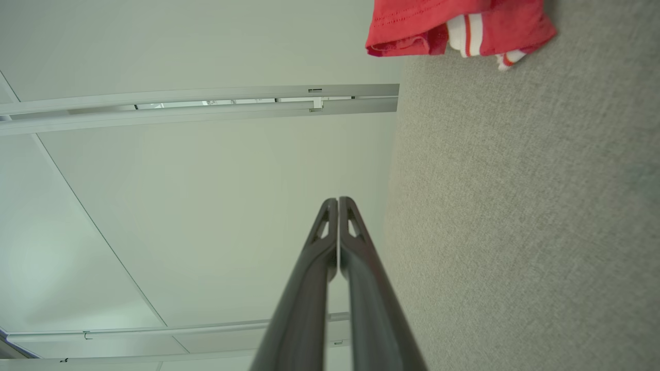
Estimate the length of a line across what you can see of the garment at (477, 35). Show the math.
Actual span ≈ 12.4 cm
Edge pixels: (368, 35), (554, 35)
Apparent span = 554 − 368 = 186 px
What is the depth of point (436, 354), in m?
0.273
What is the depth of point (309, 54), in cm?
60.2
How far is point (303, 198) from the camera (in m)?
0.803
